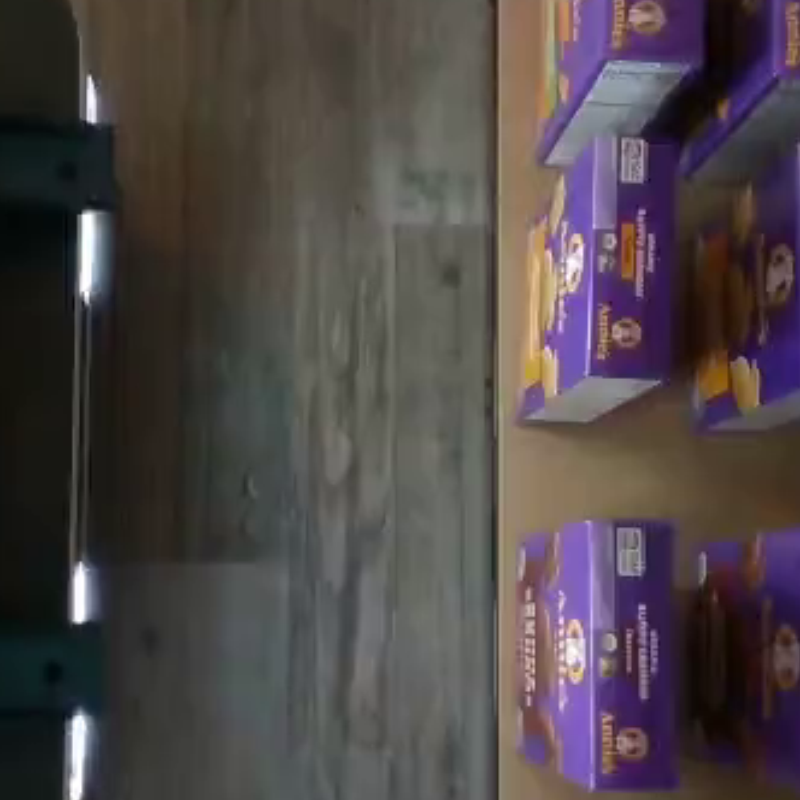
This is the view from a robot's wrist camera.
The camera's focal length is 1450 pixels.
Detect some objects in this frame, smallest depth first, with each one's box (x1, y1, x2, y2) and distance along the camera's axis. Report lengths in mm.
- purple snack box: [516, 520, 677, 790]; 747 mm
- purple snack box: [518, 137, 677, 422]; 785 mm

